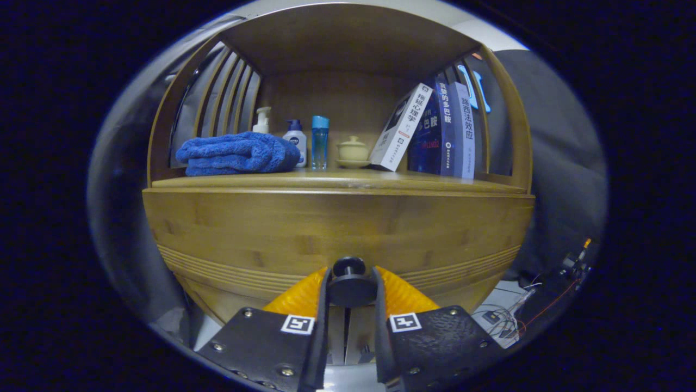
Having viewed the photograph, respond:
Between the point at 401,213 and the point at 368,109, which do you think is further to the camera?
the point at 368,109

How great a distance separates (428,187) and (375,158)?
10.13 inches

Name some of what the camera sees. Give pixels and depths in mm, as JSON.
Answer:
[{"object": "worktop", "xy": [348, 180], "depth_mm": 143}, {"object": "folded blue towel", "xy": [236, 154], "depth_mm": 179}, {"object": "dark drawer knob", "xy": [349, 280], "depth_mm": 118}]

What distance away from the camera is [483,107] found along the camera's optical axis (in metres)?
0.232

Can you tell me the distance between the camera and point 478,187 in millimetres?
160

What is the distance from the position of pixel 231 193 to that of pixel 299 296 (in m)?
0.109

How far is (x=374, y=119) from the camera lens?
0.461 meters

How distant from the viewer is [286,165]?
0.757 feet

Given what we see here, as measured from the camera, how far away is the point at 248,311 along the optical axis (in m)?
0.064

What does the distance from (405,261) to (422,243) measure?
25 millimetres

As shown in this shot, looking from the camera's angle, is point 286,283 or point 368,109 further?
point 368,109

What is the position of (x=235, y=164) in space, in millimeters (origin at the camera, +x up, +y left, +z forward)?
(55, 143, 182)

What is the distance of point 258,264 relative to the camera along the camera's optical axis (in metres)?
0.142

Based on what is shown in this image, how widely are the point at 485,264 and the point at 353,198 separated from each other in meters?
0.198

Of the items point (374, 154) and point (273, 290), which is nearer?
point (273, 290)

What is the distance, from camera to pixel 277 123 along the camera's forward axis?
1.420 feet

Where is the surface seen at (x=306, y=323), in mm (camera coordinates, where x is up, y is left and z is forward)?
(-66, 21, 65)

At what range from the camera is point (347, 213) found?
0.140 m
